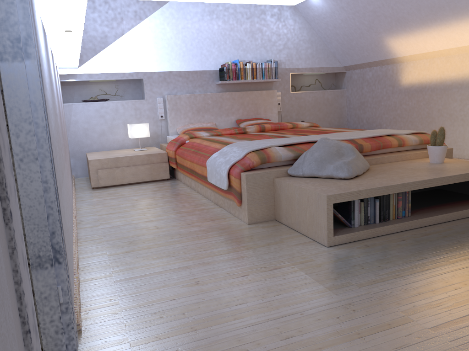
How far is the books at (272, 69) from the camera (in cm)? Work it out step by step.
Edge pixels: (271, 59), (271, 79)
True size ≈ 28.9 cm
Apparent size = 79 − 59 = 20 px
Focal length ≈ 410 px
Distance = focal length × true size ÷ apparent size = 410 × 28.9 ÷ 20 = 592.5 cm
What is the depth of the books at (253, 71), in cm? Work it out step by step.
Edge pixels: (251, 61), (251, 79)
True size ≈ 26.0 cm
Apparent size = 79 − 61 = 18 px
Distance = focal length × true size ÷ apparent size = 410 × 26.0 ÷ 18 = 592.2 cm
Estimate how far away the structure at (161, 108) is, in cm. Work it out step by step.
Edge pixels: (159, 97), (161, 119)
True size ≈ 30.0 cm
Apparent size = √((161 − 159)² + (119 − 97)²) = 22 px
Distance = focal length × true size ÷ apparent size = 410 × 30.0 ÷ 22 = 559.1 cm
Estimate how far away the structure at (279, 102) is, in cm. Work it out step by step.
Edge pixels: (278, 91), (279, 111)
True size ≈ 30.0 cm
Apparent size = √((279 − 278)² + (111 − 91)²) = 20 px
Distance = focal length × true size ÷ apparent size = 410 × 30.0 ÷ 20 = 615.0 cm
